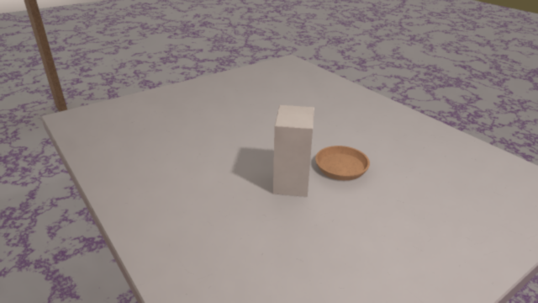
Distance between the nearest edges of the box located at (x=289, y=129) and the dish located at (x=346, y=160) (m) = 0.012
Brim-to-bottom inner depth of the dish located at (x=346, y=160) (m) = 0.010
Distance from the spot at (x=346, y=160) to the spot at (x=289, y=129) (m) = 0.168
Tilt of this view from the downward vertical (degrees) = 57
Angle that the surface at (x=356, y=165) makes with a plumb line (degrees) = 89
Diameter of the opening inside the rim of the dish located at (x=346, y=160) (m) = 0.078
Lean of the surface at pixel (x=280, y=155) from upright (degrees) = 0
